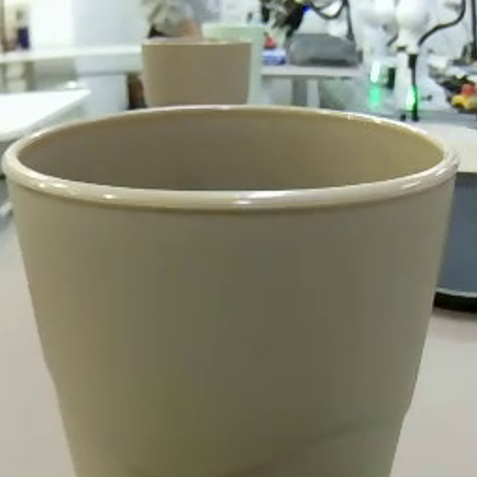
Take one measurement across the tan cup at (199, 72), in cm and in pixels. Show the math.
Physical size ≈ 8.0 cm
Edges: (144, 72), (251, 72)
Size in pixels = 251 - 144 = 107 px
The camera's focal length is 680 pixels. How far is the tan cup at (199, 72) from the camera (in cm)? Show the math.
Depth = focal length · physical size / size in pixels = 680 · 8.0 / 107 = 50.8 cm
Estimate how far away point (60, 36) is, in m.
3.71
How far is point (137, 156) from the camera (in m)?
0.16
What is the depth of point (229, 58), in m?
0.47
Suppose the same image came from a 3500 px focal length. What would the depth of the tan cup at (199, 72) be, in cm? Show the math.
Depth = focal length · physical size / size in pixels = 3500 · 8.0 / 107 = 261.7 cm
